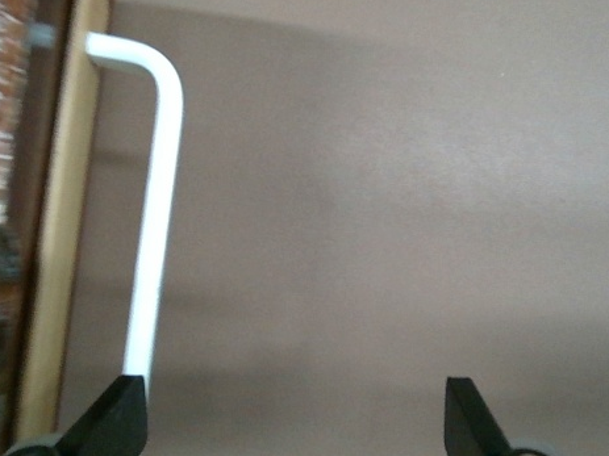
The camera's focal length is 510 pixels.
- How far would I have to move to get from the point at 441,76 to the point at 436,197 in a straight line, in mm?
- 77 millimeters
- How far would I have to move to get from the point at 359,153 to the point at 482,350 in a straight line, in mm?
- 144 millimeters
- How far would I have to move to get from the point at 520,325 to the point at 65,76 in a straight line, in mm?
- 284 millimeters
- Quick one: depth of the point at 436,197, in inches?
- 12.3 inches
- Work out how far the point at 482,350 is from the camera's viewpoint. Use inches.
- 12.3 inches
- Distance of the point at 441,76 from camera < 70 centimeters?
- Yep
